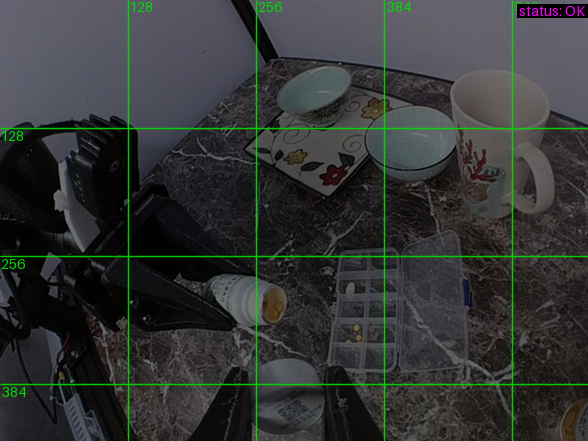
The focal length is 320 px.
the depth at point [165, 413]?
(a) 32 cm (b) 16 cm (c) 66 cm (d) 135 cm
a
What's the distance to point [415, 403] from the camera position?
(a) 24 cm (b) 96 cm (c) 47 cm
a
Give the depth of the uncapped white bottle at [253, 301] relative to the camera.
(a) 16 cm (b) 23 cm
a
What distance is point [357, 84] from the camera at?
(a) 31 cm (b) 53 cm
b
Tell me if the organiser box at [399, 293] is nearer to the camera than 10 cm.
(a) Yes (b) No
b
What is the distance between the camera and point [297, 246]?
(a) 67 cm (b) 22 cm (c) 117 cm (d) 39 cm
d
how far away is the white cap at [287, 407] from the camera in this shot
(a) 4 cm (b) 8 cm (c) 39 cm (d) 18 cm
b
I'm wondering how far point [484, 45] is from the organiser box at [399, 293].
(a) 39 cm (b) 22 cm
a
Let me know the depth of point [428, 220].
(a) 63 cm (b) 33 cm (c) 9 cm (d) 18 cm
b
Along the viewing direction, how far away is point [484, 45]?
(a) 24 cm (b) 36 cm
b
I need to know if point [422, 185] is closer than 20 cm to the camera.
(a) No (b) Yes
a
